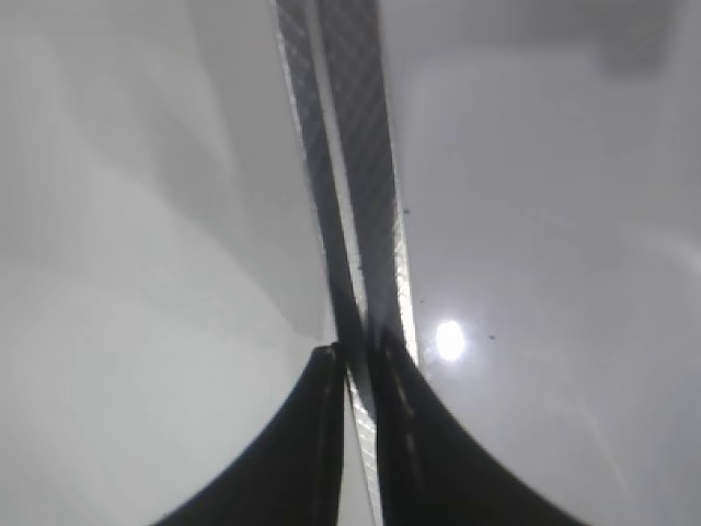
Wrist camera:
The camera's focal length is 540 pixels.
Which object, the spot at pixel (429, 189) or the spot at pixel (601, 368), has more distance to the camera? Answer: The spot at pixel (601, 368).
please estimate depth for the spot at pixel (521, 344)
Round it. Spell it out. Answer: Fourteen centimetres.
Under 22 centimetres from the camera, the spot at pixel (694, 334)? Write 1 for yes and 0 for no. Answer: 1
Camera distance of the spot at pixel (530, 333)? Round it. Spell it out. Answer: Fourteen centimetres.
